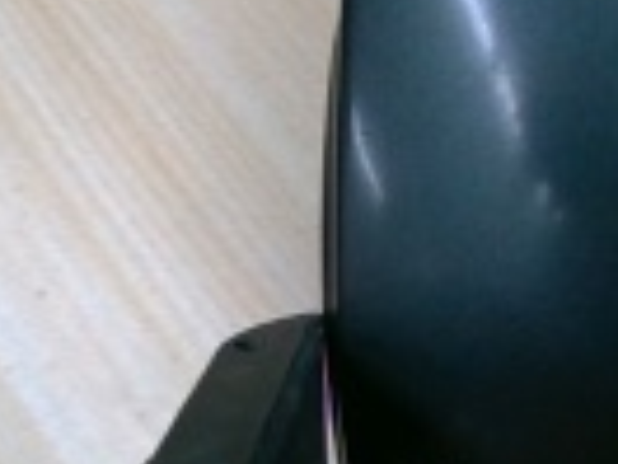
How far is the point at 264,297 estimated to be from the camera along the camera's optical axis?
16.2 cm

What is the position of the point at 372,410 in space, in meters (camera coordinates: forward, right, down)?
(0.096, 0.006, 0.017)

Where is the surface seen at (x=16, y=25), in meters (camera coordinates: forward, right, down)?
(0.188, -0.049, -0.035)

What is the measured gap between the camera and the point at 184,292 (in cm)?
16.6

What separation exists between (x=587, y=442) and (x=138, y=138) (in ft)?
0.349

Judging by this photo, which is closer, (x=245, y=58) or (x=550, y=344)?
(x=550, y=344)

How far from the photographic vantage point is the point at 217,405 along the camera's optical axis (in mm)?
83

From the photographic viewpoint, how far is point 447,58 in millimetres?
93

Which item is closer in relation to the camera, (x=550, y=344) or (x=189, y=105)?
(x=550, y=344)

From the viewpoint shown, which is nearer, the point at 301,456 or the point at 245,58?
the point at 301,456

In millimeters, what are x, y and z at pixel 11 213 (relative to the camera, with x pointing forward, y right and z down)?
(178, -48, -3)

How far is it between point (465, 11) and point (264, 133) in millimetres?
80

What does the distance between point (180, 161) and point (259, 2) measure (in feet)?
0.098

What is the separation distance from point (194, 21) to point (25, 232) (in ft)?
0.147

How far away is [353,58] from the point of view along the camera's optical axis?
9.7 cm

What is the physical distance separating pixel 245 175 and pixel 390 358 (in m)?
0.078

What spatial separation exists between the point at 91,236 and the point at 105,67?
29 millimetres

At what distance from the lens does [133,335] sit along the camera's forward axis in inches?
6.55

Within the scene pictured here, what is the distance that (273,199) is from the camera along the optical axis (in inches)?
6.54

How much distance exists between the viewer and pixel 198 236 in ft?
0.551

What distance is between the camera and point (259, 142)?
169 millimetres
